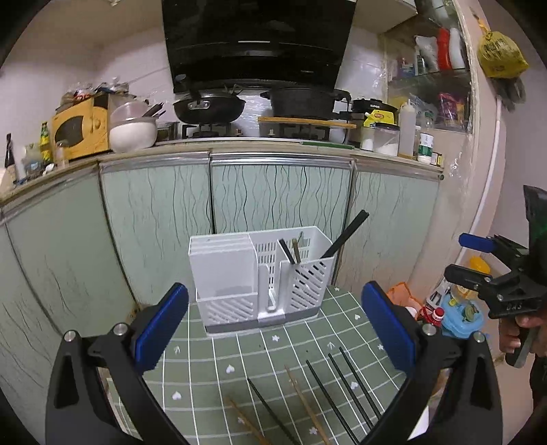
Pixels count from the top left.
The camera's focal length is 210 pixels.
<question>What is the true 3D distance from the point at [407, 231] to the counter located at [274, 145]? [cm] Answer in a sentence.</question>
<answer>The estimated distance from the counter located at [274, 145] to the point at [407, 231] is 61.8 centimetres.</answer>
<question>Does the black cooker located at [374, 104] or the counter located at [274, 145] sit farther from the camera? Answer in a sentence.</question>
<answer>Measured from the camera, the farther of the black cooker located at [374, 104] and the counter located at [274, 145] is the black cooker.</answer>
<question>Find the distance between the point at [259, 212] and the camera. [cm] Answer in a sentence.</question>
<answer>The estimated depth of the point at [259, 212] from the camera is 67.7 centimetres.</answer>
<question>From the camera, how far is the point at [107, 217]? [cm] Tell me briefly.</question>
<answer>The depth of the point at [107, 217] is 63.2 centimetres.</answer>
<question>Compare the point at [407, 231] with the point at [284, 340]: which one is closer to the camera? Answer in a sentence.</question>
<answer>Between the point at [284, 340] and the point at [407, 231], the nearer to the camera turns out to be the point at [284, 340].</answer>
<question>Which one is more distant from the lens: the point at [305, 50] or the point at [260, 353]? Answer in a sentence.</question>
<answer>Out of the point at [305, 50] and the point at [260, 353], the one further from the camera is the point at [305, 50].</answer>
<question>How far is the point at [214, 51] from me, looking through this camera? [cm] Answer in a sentence.</question>
<answer>Relative to the camera, the point at [214, 51] sits at a depth of 73.7 centimetres.</answer>
<question>How distant is the black cooker located at [374, 104] from the point at [107, 217]? [cm] Answer in a sentence.</question>
<answer>The distance separating the point at [107, 217] and the black cooker located at [374, 104] is roughly 126.8 centimetres.</answer>
